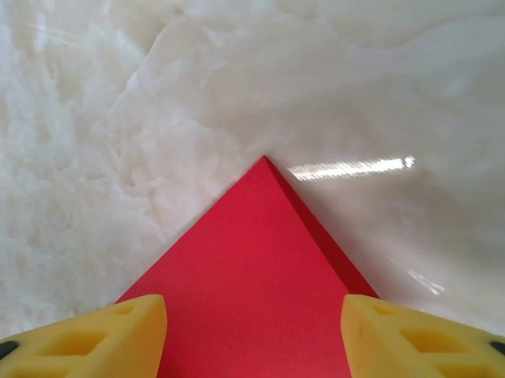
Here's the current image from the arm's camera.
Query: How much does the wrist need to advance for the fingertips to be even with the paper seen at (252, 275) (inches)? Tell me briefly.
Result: The paper seen at (252, 275): 1.8 inches.
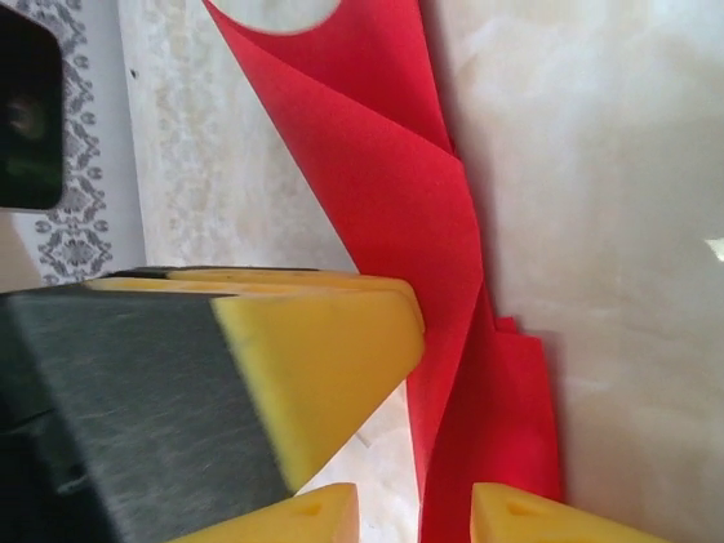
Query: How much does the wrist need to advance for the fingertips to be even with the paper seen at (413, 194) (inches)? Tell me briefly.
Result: The paper seen at (413, 194): 1.8 inches.
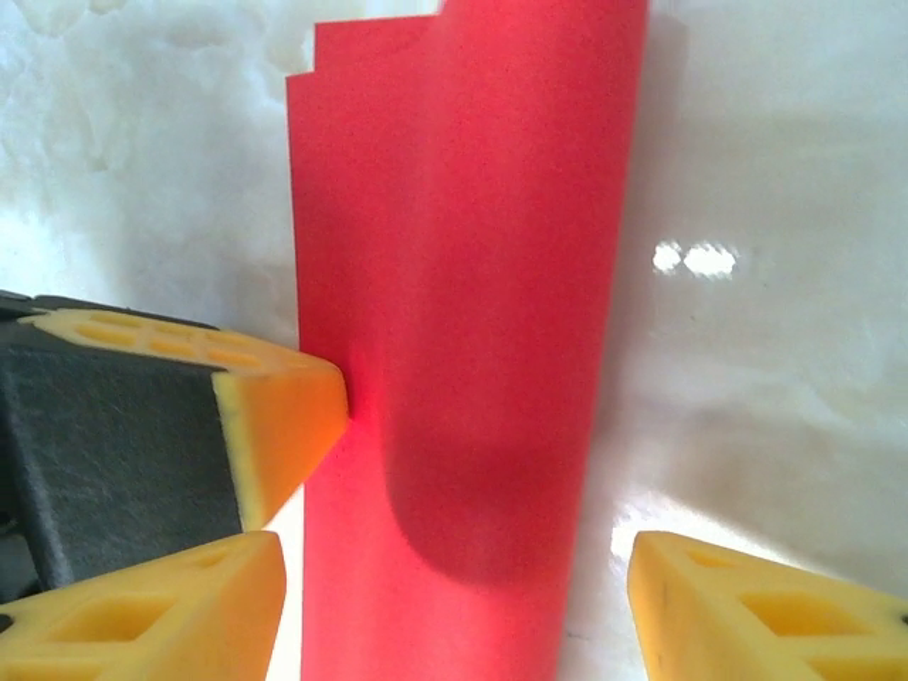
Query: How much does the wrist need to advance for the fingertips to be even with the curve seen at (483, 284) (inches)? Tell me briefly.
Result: The curve seen at (483, 284): 0.7 inches.
